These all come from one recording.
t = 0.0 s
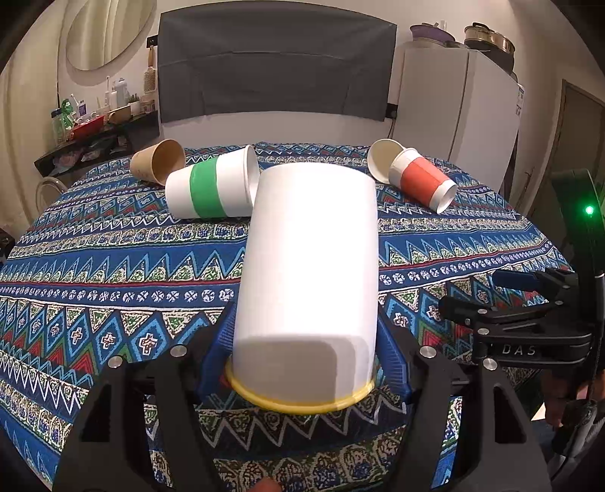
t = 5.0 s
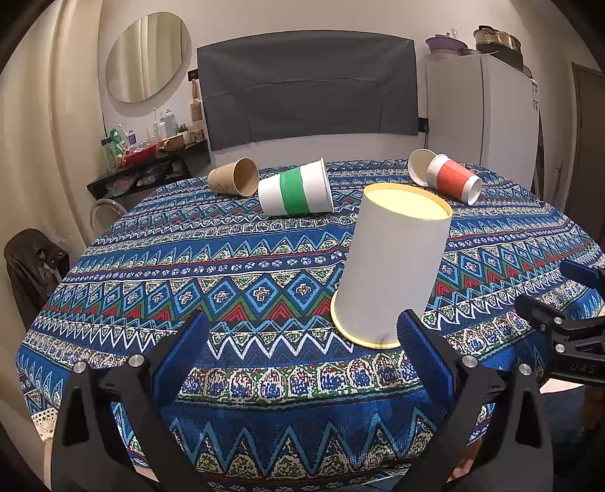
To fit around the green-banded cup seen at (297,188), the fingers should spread 2.4 inches.
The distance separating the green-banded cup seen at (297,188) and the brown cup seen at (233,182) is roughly 5.9 inches.
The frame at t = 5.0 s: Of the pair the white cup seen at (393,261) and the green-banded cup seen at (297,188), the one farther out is the green-banded cup.
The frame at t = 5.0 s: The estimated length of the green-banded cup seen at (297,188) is 3.6 inches.
